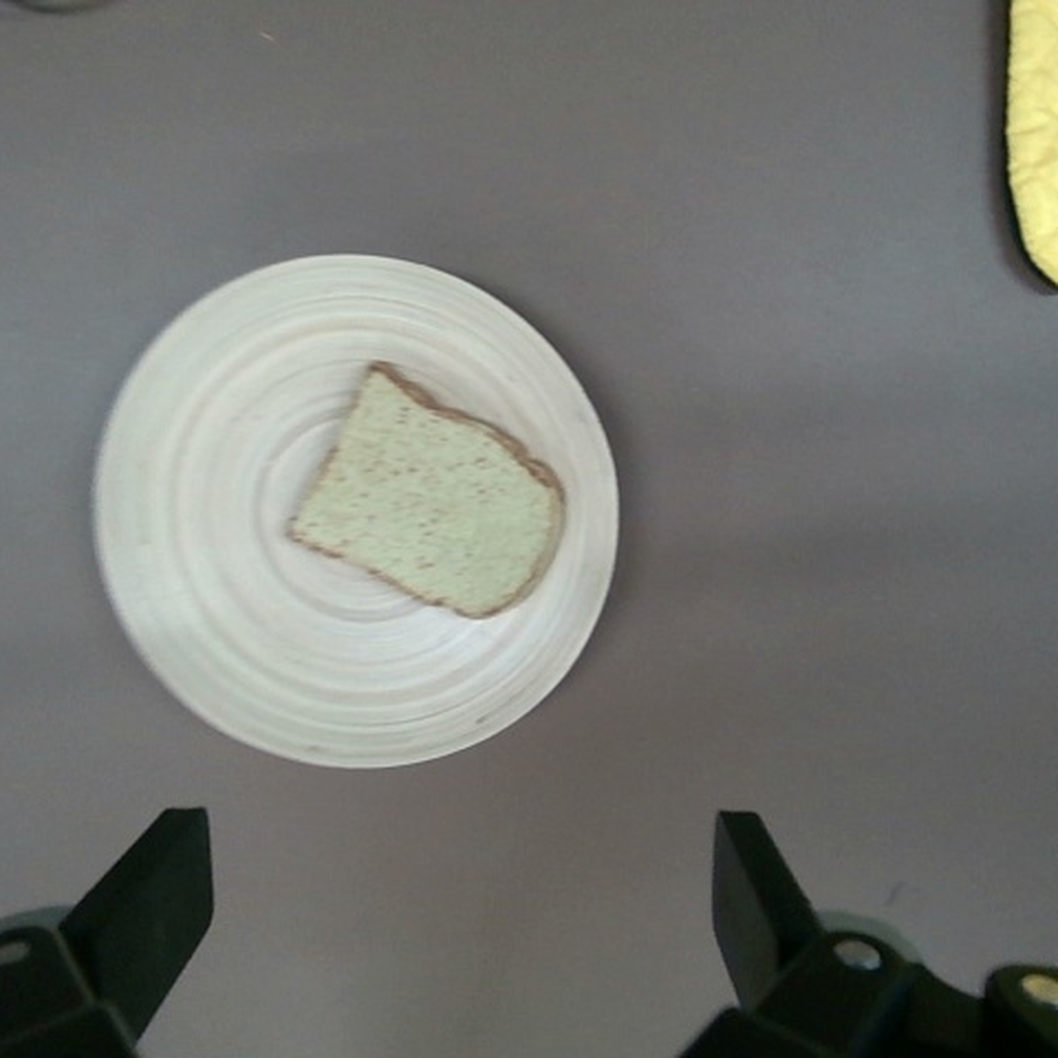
Looking at the picture, what's the actual width of the toast (cm)?
14.4 centimetres
Let me check the distance from the plate at [223, 574] to the toast at [433, 492]. Use cm.
14.1 centimetres
Estimate how far from the lens the toast is. Use cm.
49.8 centimetres
